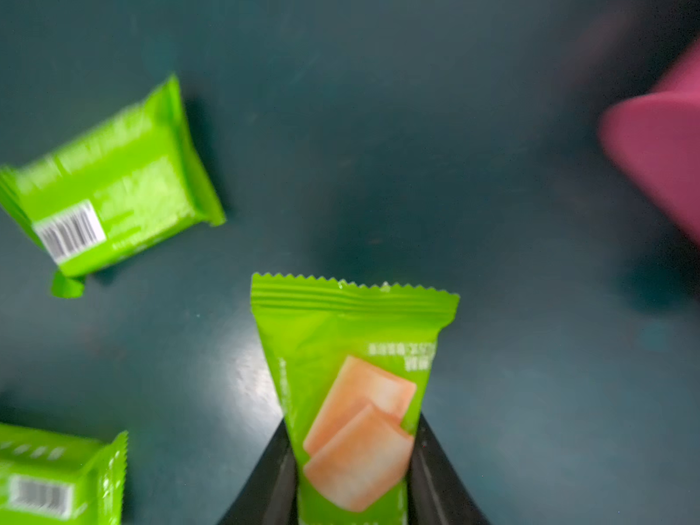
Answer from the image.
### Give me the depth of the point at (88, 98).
123 mm.

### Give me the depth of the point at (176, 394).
140 mm.

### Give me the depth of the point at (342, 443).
68 mm.

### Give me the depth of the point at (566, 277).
136 mm.

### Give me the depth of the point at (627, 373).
142 mm.

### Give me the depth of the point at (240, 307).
135 mm.

